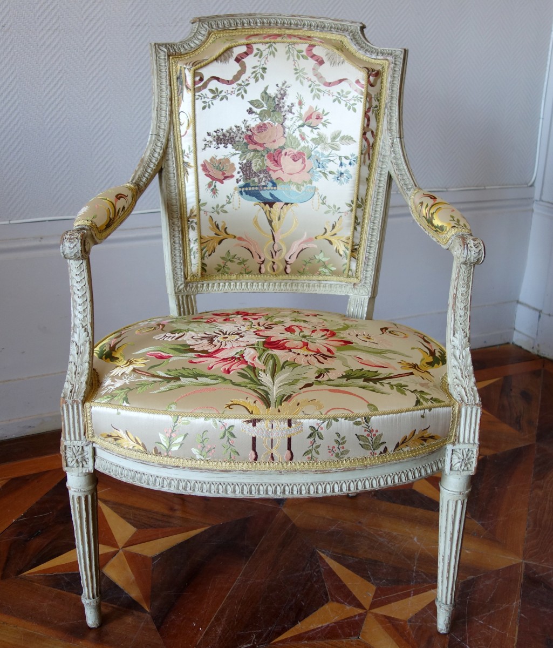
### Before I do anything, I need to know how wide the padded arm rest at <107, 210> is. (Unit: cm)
It's about 5.8 cm across.

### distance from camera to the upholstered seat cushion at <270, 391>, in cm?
Around 148.1 cm.

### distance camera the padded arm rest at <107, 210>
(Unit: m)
It's roughly 1.589 m from the lens.

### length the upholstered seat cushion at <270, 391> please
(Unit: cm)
I'd put the upholstered seat cushion at <270, 391> at 51.8 cm.

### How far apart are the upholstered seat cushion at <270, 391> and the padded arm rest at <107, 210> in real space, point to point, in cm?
It's about 39.0 cm.

